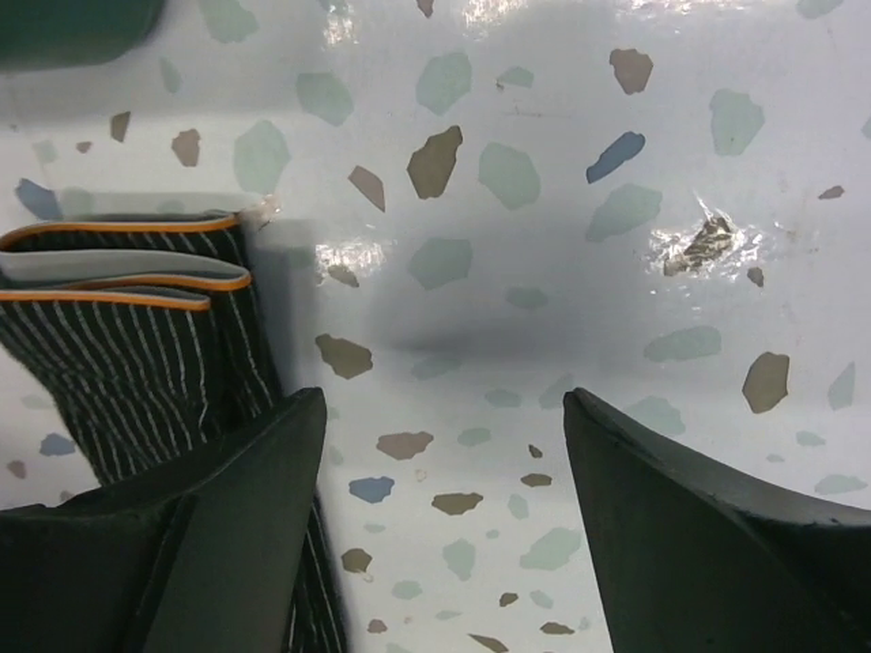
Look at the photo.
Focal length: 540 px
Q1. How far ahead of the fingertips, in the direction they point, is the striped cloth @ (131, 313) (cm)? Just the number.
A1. 1.2

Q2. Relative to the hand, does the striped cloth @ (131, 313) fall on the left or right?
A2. left

